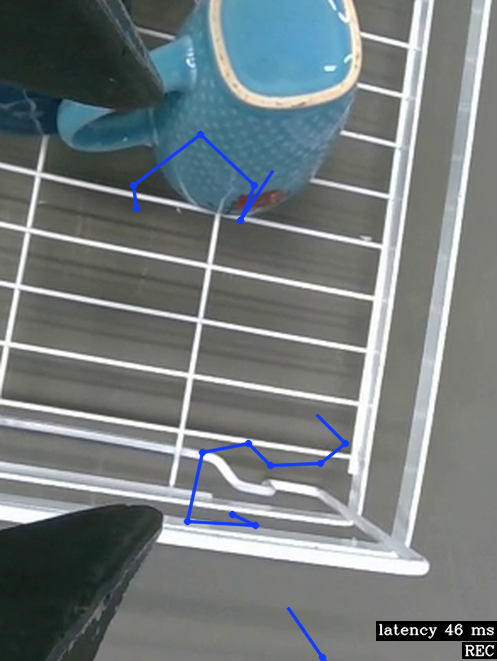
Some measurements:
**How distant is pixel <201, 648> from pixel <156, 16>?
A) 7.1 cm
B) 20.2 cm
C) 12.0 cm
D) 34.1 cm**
D

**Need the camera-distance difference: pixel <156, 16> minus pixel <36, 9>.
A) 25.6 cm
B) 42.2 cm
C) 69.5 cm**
A

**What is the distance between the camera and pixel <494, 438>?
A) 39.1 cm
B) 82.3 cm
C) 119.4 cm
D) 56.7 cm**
A

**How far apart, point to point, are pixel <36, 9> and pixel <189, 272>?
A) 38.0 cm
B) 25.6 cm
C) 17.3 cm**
B

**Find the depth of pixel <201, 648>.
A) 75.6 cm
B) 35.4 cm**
B

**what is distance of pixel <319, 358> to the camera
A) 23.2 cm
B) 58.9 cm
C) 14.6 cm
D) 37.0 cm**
D

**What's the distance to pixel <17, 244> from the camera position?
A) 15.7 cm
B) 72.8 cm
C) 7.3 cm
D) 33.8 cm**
D

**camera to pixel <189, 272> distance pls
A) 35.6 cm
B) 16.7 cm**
A

